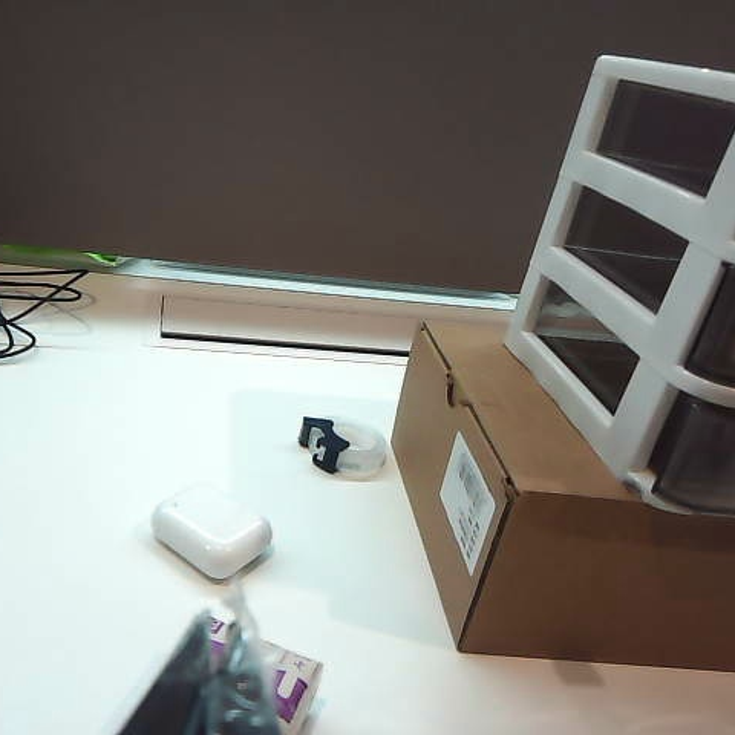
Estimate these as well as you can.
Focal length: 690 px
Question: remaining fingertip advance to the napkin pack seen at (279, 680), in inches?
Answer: 3.9 in

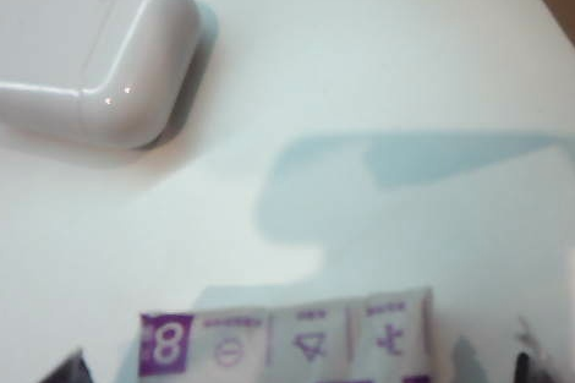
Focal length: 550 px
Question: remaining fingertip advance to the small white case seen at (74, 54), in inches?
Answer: 2.1 in

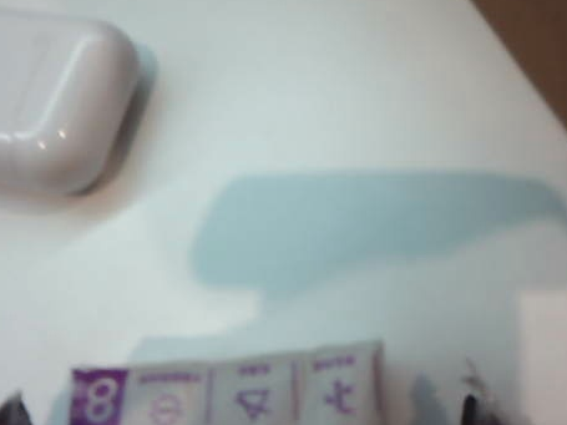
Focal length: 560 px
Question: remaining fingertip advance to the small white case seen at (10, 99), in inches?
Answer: 2.0 in

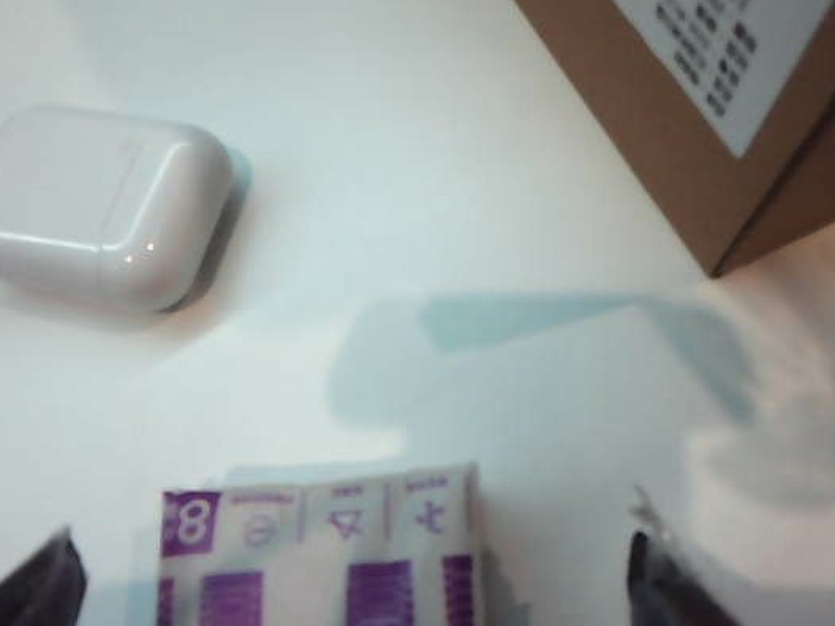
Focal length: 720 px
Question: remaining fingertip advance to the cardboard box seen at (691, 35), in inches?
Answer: 2.3 in

